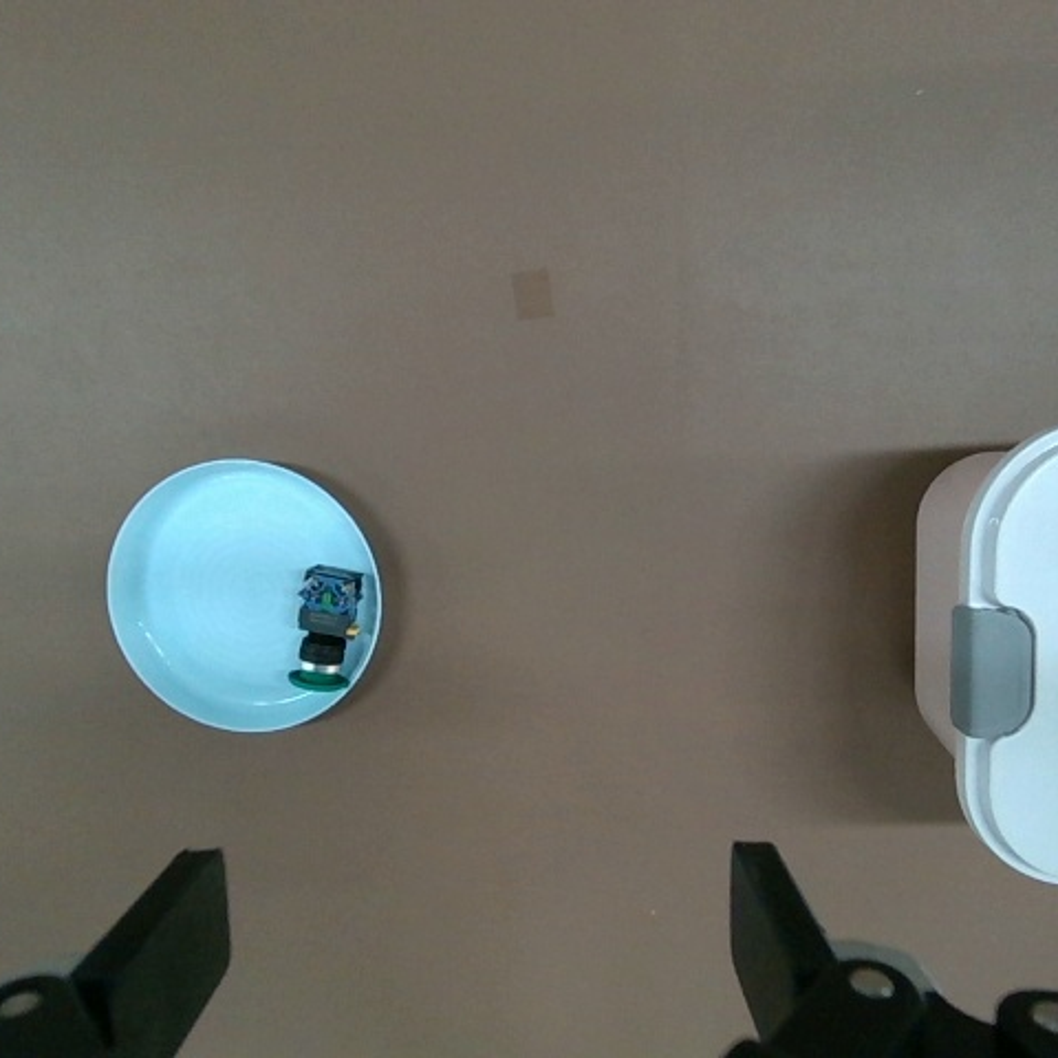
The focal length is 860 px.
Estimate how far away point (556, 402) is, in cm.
55.4
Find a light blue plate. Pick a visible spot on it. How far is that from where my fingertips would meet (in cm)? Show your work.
Where the fingertips would meet: at (484, 861), depth ≈ 16.4 cm
Light blue plate: at (190, 640), depth ≈ 58.2 cm
Ahead = object depth − fingertip depth = 58.2 − 16.4 = 41.8 cm
Right of the fingertips ≈ -22.7 cm
Down from the fingertips ≈ 0.7 cm
Distance = √(ahead² + right² + down²) = √(41.8² + (-22.7)² + 0.7²) = 47.6 cm
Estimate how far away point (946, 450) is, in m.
0.546
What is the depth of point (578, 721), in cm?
58.3
